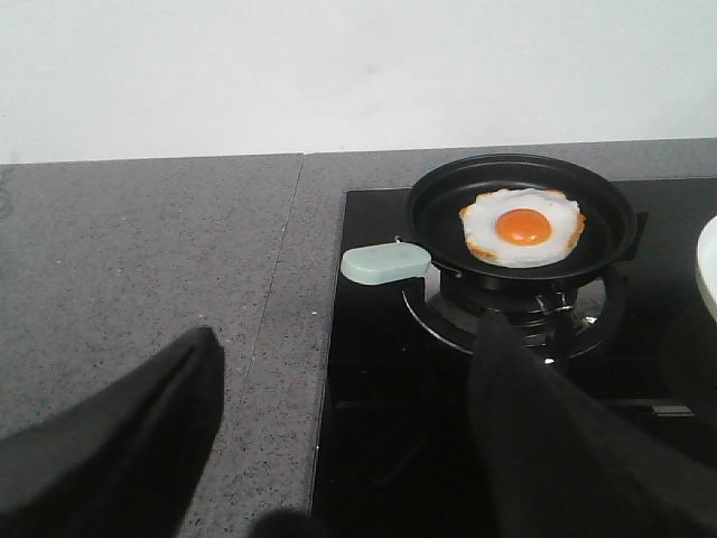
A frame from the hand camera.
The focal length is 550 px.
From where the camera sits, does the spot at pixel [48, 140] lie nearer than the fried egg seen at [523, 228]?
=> no
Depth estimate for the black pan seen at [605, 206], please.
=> roughly 42 cm
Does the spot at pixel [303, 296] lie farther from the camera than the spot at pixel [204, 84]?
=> no
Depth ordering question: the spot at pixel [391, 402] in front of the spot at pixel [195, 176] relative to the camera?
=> yes
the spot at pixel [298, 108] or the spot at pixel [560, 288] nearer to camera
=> the spot at pixel [560, 288]
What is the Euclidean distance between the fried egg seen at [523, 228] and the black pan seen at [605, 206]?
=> roughly 7 cm
